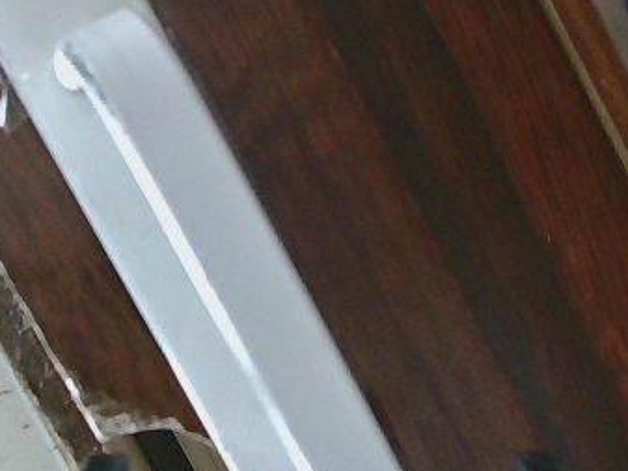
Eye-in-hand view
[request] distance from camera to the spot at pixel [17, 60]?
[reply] About 0.179 m
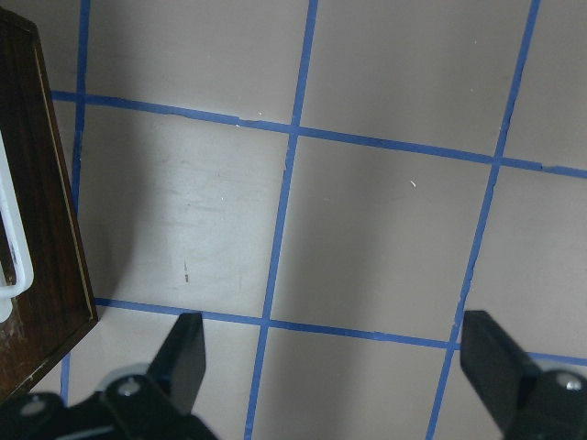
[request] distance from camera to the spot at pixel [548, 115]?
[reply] About 0.487 m
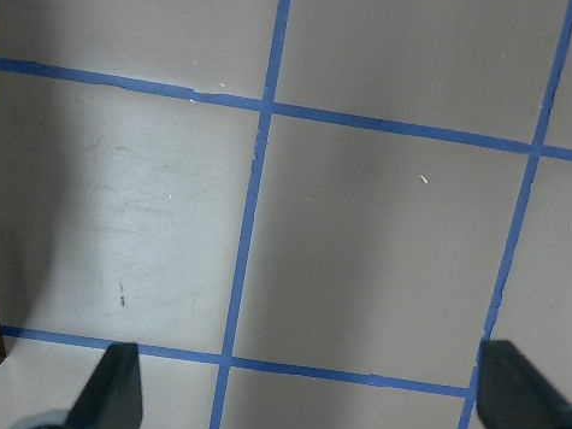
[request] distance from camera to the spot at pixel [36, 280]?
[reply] About 0.489 m
